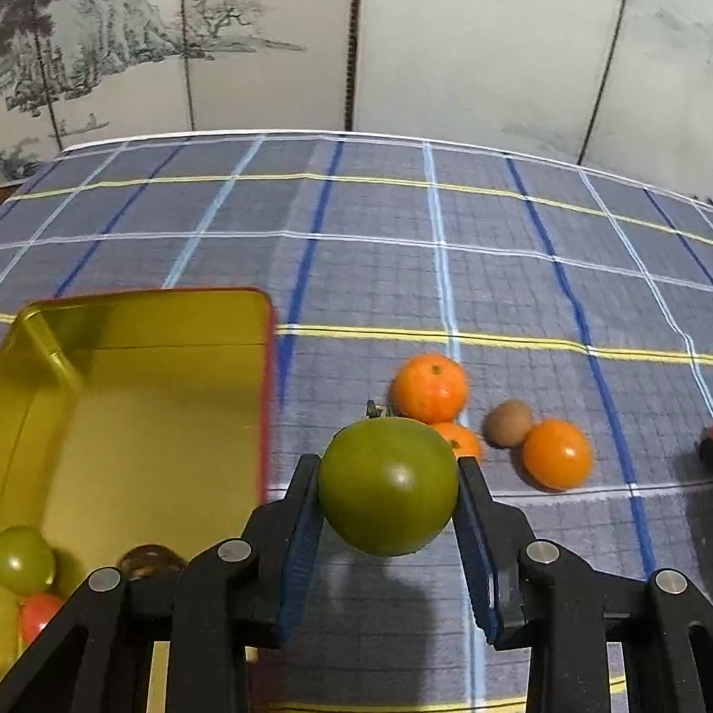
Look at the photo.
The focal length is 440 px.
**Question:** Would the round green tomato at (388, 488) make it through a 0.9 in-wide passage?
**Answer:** no

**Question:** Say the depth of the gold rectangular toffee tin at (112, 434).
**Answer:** 21.6 cm

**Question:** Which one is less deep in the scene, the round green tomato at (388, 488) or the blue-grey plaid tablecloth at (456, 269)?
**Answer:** the round green tomato

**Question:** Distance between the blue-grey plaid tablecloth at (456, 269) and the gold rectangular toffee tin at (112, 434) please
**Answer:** 27.0 cm

